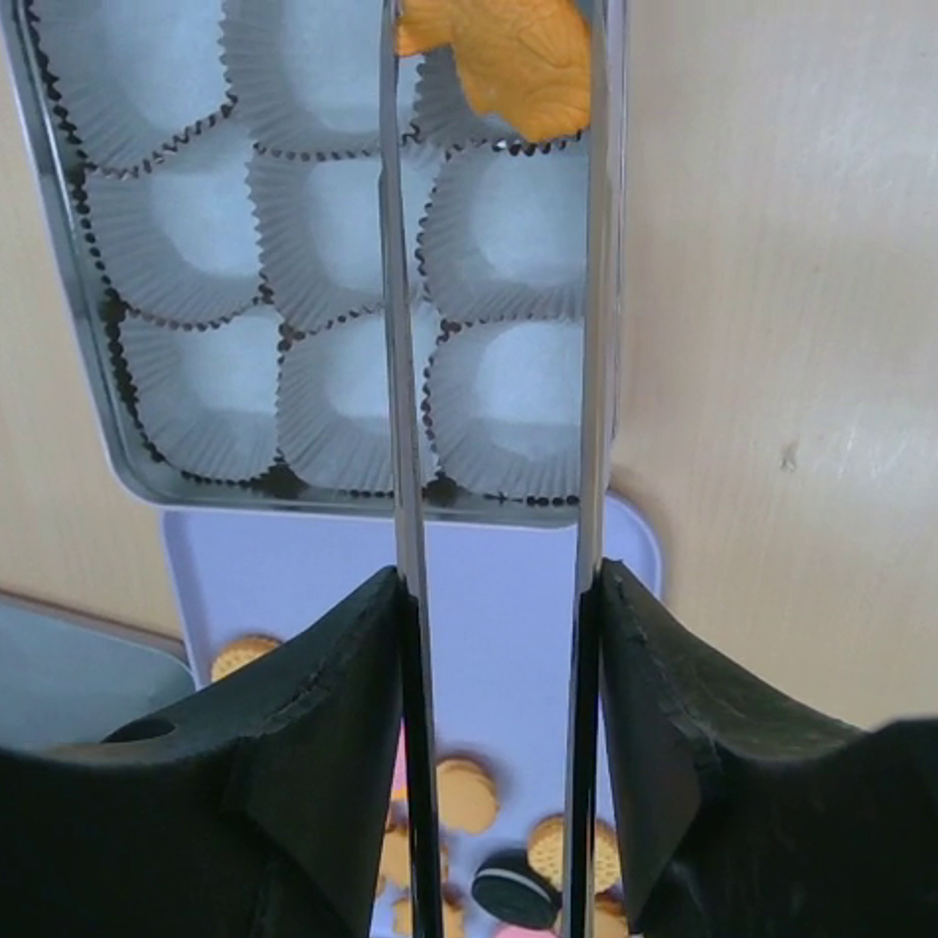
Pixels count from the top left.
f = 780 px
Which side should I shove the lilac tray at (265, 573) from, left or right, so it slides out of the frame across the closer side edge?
right

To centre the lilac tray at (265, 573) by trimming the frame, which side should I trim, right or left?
right

